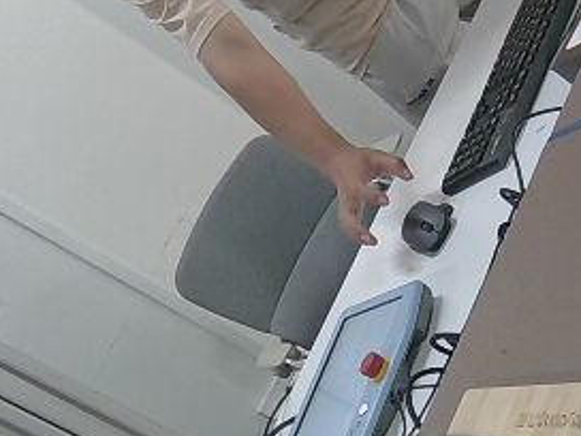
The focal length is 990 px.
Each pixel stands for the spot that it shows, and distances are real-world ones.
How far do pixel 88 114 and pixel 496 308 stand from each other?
2066 mm

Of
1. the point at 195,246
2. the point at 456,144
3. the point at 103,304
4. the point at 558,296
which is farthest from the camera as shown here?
the point at 103,304

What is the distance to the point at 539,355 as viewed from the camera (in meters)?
0.655

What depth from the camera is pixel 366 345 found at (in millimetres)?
1174

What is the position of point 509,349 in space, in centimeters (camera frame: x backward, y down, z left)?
(-69.8, 9.4, -15.7)

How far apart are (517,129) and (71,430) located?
0.726m

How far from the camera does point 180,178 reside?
8.937 ft

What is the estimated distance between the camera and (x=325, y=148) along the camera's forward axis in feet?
4.722

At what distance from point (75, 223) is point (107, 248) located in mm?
102

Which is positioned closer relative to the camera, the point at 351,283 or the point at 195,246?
the point at 351,283

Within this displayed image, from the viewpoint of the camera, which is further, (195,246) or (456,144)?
(195,246)

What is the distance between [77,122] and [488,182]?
1675 mm

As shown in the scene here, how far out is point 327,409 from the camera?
46.05 inches

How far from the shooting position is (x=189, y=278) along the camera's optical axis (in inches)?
86.15

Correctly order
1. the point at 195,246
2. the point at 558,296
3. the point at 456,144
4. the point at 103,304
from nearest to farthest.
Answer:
1. the point at 558,296
2. the point at 456,144
3. the point at 195,246
4. the point at 103,304

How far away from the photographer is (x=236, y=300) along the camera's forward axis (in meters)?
2.197

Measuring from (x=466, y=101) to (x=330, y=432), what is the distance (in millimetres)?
570

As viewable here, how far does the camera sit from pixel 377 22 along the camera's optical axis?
1.695 metres

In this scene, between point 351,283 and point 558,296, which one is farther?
point 351,283

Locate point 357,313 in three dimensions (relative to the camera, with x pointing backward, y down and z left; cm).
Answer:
(-126.5, 12.1, -8.6)

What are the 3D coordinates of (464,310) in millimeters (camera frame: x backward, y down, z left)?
(-1057, 99, -187)

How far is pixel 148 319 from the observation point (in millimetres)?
2623

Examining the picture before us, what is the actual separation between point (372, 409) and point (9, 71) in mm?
1852
